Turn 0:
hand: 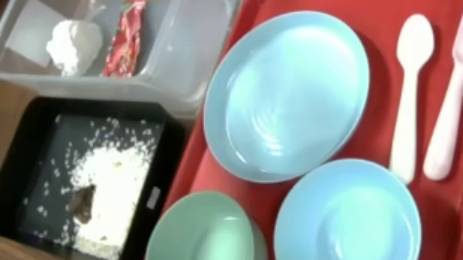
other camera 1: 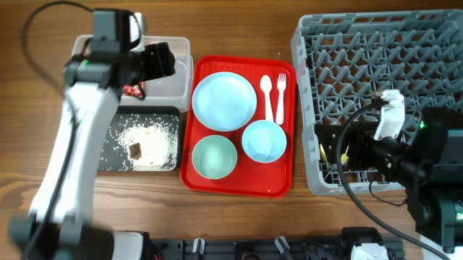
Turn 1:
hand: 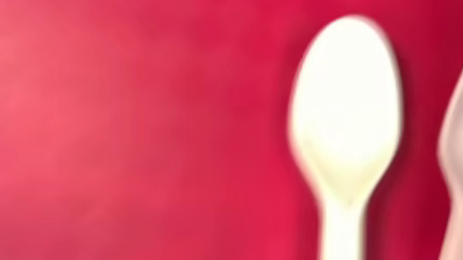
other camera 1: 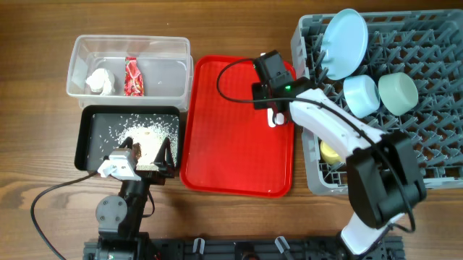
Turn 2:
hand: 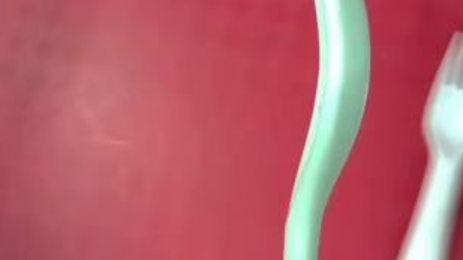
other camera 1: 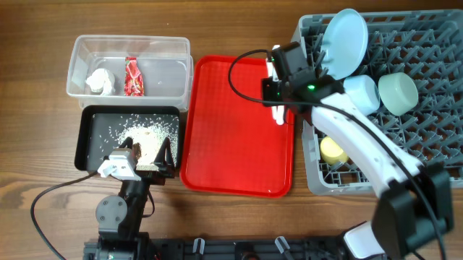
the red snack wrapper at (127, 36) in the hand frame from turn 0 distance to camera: 662 millimeters.
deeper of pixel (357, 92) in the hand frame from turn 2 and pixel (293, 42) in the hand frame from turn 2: Pixel (293, 42) in the hand frame from turn 2.
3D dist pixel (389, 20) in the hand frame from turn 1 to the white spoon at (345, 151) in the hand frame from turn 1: 47 millimeters.
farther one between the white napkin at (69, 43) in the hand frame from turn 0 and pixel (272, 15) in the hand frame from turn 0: The white napkin at (69, 43) in the hand frame from turn 0.
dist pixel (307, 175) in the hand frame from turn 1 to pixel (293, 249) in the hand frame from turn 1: 24 millimeters.
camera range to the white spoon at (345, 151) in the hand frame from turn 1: 143 millimeters.
